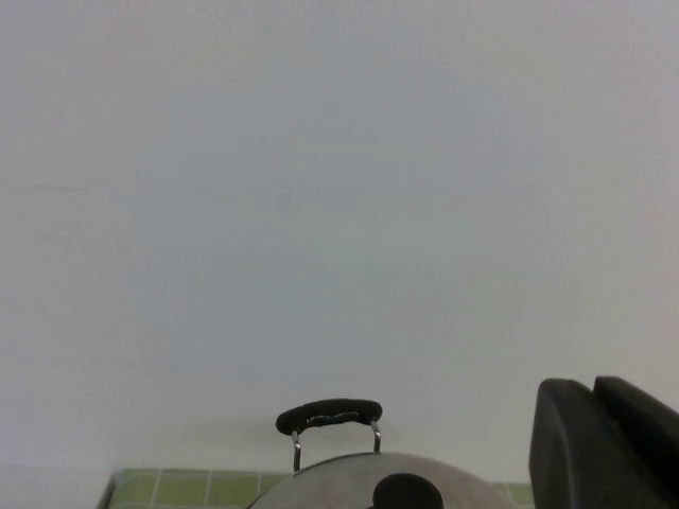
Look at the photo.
* **closer to camera (the point at [394, 313] vs the point at [382, 71]):** The point at [382, 71]
* **direct distance the point at [238, 181]–the point at [298, 177]:** 4.9 centimetres
* **depth at the point at [288, 369]:** 59.3 centimetres
